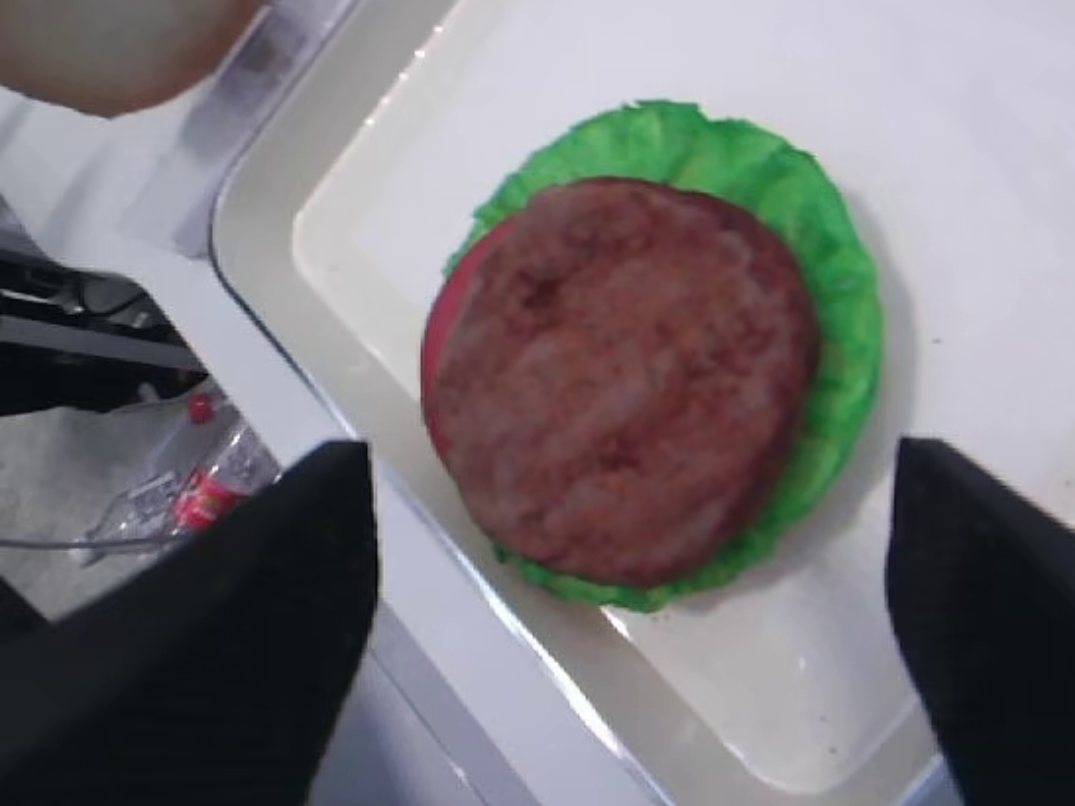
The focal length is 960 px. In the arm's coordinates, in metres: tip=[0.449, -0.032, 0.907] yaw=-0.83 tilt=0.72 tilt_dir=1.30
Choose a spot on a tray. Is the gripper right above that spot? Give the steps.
Tray: at (1007, 50)
Where the gripper would land: (817, 506)
Error right in the picture ≈ 0.045 m
Error up in the picture ≈ 0.109 m
Picture right, in the arm's axes = (cos(yaw), sin(yaw)) = (cos(-0.83), sin(-0.83)) = (0.675, -0.738)
Picture up, in the arm's axes = (-sin(yaw), cos(yaw)) = (0.738, 0.675)
Move = error right · picture right + error up · picture up = 0.045 · (0.675, -0.738) + 0.109 · (0.738, 0.675) = (0.111, 0.040) m
New position = tip + move = (0.449, -0.032) + (0.111, 0.040) = (0.560, 0.008) m
Distance to move = √(0.111² + 0.040²) = 0.118 m
Lined up (within 0.02 m)? 0.118 ≥ 0.02, so no
